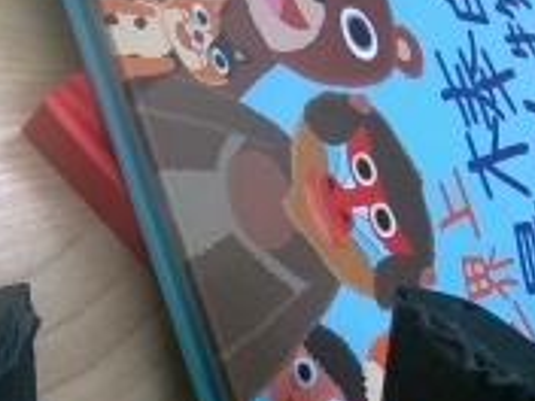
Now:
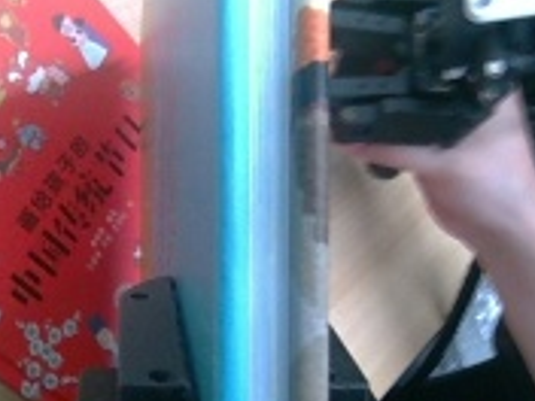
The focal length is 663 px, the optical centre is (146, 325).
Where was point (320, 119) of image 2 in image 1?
moved
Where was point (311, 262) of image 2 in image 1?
moved
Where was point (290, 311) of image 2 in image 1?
moved
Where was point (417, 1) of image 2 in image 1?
out of view
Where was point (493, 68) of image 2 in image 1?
out of view
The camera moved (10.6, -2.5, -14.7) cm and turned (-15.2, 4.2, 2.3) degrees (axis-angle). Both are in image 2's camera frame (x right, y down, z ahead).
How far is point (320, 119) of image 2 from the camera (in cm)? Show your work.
Match in image 1: it moved, so can't triangulate
Estimated depth ≈ 7.0 cm
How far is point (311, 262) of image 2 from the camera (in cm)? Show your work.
Match in image 1: it moved, so can't triangulate
Estimated depth ≈ 7.0 cm
